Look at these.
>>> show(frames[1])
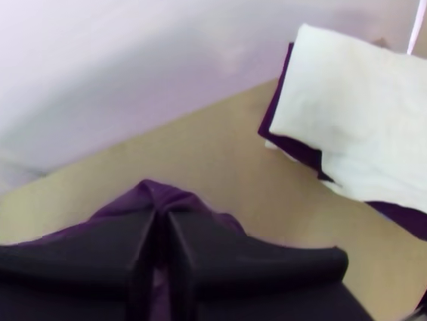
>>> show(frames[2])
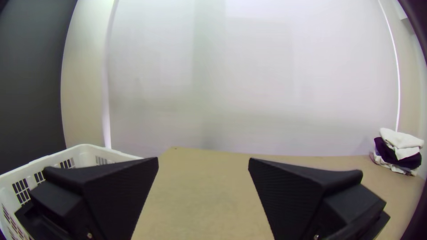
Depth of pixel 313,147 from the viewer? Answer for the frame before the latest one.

~32.0 centimeters

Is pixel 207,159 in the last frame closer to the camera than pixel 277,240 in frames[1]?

No

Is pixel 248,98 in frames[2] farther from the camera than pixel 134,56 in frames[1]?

Yes

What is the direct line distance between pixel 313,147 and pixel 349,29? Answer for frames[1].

~37.4 centimeters

